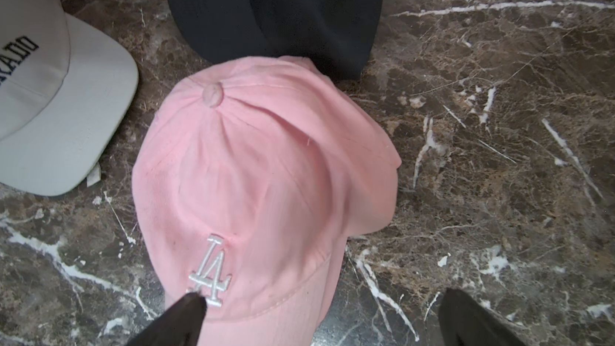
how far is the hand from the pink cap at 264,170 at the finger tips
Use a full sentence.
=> The distance separating the pink cap at 264,170 from the fingertips is 8.7 centimetres.
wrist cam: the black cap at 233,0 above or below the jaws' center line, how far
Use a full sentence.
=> For the arm to point straight at the black cap at 233,0, its up/down shift in the gripper's own frame is 11.3 centimetres up.
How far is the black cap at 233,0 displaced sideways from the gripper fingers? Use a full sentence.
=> The lateral move that lines the hand up with the black cap at 233,0 is 9.4 centimetres to the left.
